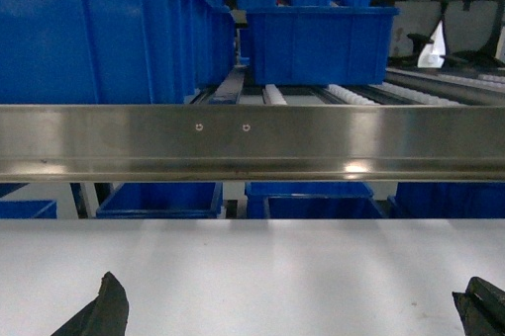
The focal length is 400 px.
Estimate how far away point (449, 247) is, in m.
0.552
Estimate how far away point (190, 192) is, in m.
1.614
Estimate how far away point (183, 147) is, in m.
0.498
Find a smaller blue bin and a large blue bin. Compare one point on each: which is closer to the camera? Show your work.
Smaller blue bin: pixel (151, 199), depth ≈ 163.8 cm
Large blue bin: pixel (305, 45), depth ≈ 93.8 cm
Comparison: 93.8 < 163.8
Answer: large blue bin
